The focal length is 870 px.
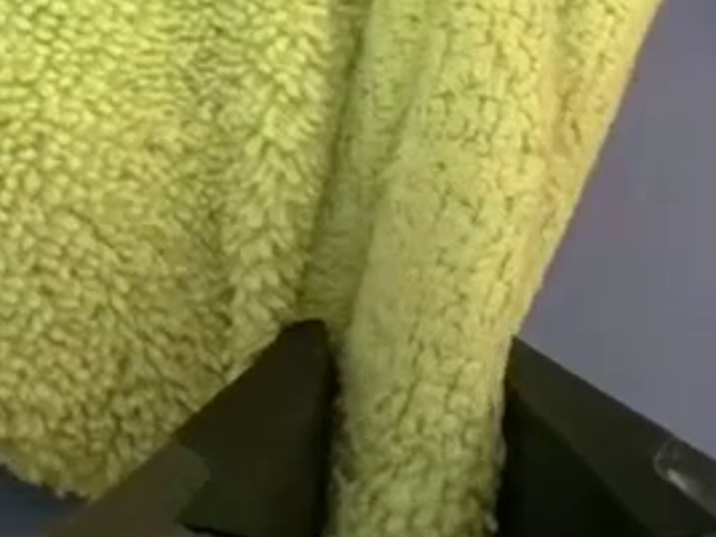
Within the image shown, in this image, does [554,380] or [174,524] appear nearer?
[174,524]

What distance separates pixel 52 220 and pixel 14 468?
0.096 ft

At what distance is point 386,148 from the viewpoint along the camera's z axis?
10.5cm

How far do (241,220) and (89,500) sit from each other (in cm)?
3.9

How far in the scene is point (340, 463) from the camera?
0.089 metres

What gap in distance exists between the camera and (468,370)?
0.088 meters

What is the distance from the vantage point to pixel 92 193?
0.343 feet

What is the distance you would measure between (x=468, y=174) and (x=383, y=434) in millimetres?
28

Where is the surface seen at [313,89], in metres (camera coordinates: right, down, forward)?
(-0.006, -0.023, 0.110)

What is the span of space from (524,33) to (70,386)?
0.222 feet

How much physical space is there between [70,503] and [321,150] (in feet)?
0.175

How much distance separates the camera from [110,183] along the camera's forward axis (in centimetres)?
10.6

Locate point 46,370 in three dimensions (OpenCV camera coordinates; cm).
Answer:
(-3.7, 1.2, 10.2)

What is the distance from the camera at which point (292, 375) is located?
3.54 inches

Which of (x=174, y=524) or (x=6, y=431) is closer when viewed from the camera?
(x=174, y=524)

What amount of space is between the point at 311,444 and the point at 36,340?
41 mm

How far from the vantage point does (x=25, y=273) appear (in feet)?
0.332

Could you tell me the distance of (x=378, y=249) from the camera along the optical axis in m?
0.094

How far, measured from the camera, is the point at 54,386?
0.336 ft

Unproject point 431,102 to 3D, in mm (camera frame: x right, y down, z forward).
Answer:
(8, -19, 97)
